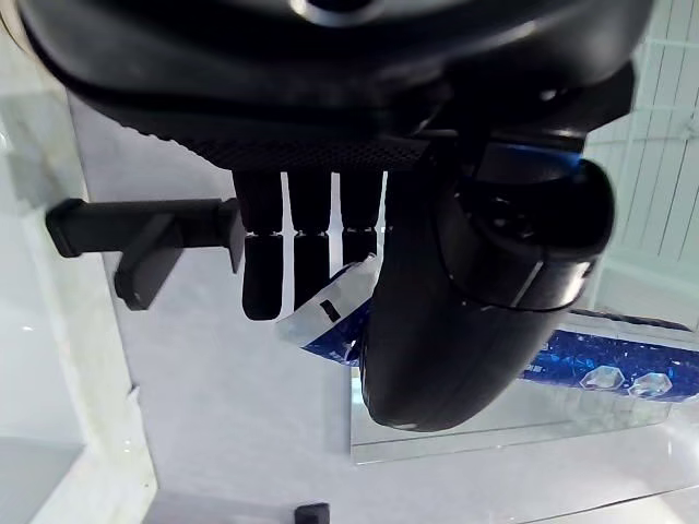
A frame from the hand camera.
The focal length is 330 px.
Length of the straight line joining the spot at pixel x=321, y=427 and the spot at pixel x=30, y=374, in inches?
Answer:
Somewhere around 14.3 in.
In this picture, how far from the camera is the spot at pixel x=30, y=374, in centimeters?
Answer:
About 32.2 cm from the camera.
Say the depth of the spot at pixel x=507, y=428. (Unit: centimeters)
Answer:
Somewhere near 59.3 cm.
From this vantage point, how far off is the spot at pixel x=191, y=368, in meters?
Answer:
It's about 0.464 m away.
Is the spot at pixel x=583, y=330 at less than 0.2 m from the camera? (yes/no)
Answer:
Yes
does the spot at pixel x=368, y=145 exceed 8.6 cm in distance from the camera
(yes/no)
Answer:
No
